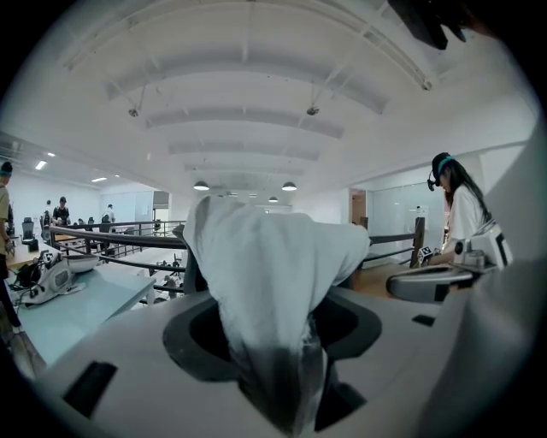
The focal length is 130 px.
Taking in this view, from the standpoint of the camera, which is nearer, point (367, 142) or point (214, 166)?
point (367, 142)

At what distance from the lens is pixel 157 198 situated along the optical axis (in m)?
4.531

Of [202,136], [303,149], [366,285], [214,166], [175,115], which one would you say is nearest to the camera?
[366,285]

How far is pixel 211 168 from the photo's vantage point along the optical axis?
485.4 cm

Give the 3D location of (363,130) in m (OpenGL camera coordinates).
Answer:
(2.170, 2.133, -2.333)

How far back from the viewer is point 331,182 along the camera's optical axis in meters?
3.792

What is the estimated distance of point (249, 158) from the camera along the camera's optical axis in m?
4.451

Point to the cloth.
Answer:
[264, 275]

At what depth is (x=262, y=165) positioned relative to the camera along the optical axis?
4.907 m

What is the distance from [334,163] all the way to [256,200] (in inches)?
170.87

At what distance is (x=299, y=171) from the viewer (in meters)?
5.231

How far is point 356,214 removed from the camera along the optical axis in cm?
415.1

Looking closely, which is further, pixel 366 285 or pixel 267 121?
pixel 267 121

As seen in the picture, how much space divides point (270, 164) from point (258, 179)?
1.239 meters

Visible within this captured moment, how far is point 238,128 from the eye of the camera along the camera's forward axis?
3.127 meters

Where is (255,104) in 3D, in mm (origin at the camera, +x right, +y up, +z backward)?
(-390, 2612, -2345)

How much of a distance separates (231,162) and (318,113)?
11.529 feet

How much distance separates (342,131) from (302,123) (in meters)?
1.133
